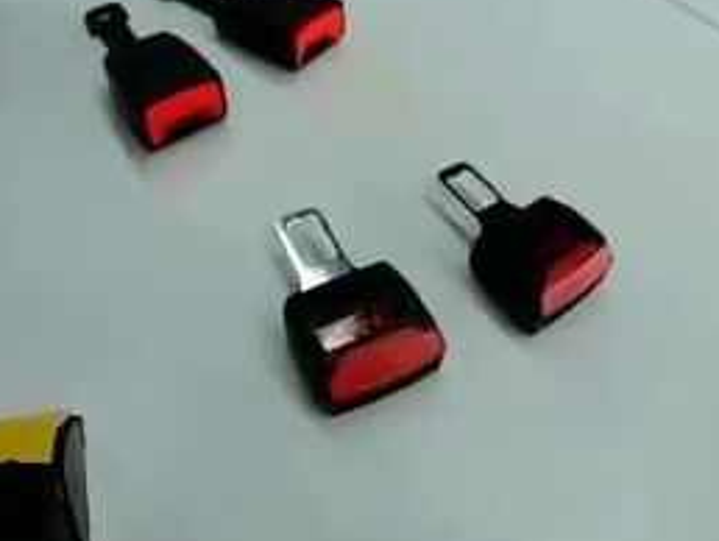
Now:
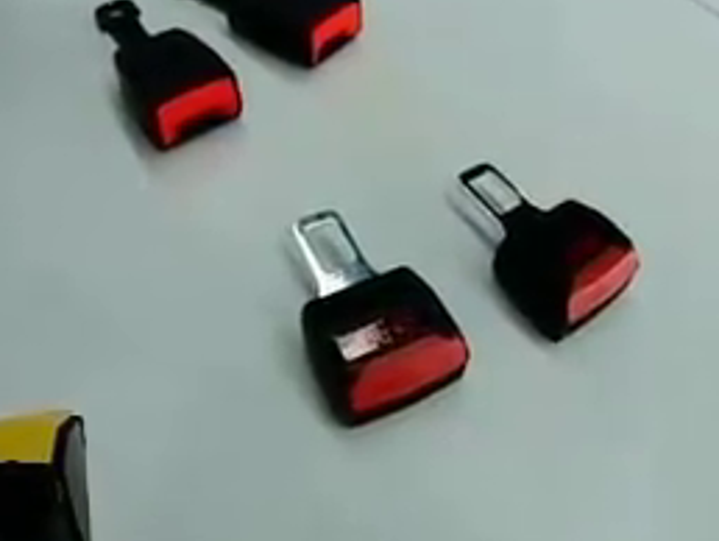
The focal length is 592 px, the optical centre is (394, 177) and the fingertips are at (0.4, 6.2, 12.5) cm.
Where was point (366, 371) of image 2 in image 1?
[344, 361]
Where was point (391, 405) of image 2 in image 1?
[369, 396]
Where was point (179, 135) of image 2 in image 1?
[167, 136]
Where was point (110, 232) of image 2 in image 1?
[99, 231]
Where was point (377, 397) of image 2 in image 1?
[356, 387]
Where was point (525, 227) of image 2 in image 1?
[501, 224]
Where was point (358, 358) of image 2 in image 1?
[336, 349]
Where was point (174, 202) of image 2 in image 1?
[162, 202]
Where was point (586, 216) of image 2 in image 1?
[560, 213]
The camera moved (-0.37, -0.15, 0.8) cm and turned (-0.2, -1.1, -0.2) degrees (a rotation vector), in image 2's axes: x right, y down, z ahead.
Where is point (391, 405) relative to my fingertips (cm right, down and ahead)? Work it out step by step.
Match in image 1: (369, 396)
Lens distortion: small
With the camera's turn undone = (369, 396) rotated by (0.2, 1.1, 0.2) degrees = (380, 393)
Shift in y = 393 - 405 = -12 px
Pixels from centre = 393 - 177 = 216 px
Depth = (focal length * move down - pixels from centre * move ahead) / shift = (592 * (-0.15) - 216 * 0.8) / (-12) = (-88.8 - 172.8) / (-12) = -261.6 / (-12) = 21.8 cm
Right of the camera ≈ -0.1 cm
Down from the camera ≈ 8.9 cm
From the fingertips = (right, down, depth) - fingertips = (-0.1, 8.9, 21.8) - (0.4, 6.2, 12.5) = (-0.5, 2.7, 9.3) cm
If I closed now, would that point be between the fingertips? no
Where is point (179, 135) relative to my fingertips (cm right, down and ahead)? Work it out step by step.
Match in image 1: (167, 136)
Lens distortion: small
With the camera's turn undone = (167, 136) rotated by (0.2, 1.1, 0.2) degrees = (180, 133)
Shift in y = 133 - 135 = -2 px, too small to triangulate
Estimated depth ≈ 29.6 cm
Right of the camera ≈ -11.3 cm
Down from the camera ≈ -2.2 cm
From the fingertips = (right, down, depth) - fingertips = (-11.3, -2.2, 29.6) - (0.4, 6.2, 12.5) = (-11.7, -8.4, 17.1) cm
If I closed now, would that point be between the fingertips? no
